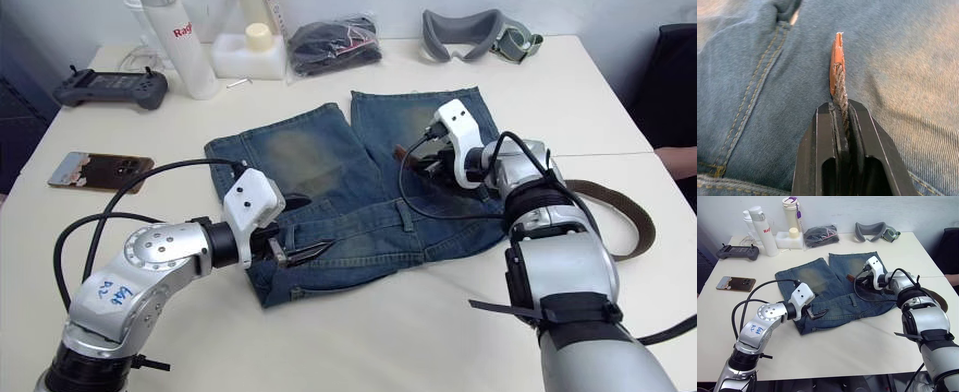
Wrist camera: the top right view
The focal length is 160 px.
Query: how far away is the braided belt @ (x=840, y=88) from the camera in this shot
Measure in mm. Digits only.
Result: 82
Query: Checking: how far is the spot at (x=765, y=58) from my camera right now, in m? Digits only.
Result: 0.126
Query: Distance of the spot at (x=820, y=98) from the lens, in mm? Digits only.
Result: 111
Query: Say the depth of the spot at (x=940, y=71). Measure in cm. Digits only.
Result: 12.2
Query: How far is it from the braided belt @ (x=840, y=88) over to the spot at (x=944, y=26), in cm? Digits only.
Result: 13.0
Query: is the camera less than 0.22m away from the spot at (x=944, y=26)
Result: yes
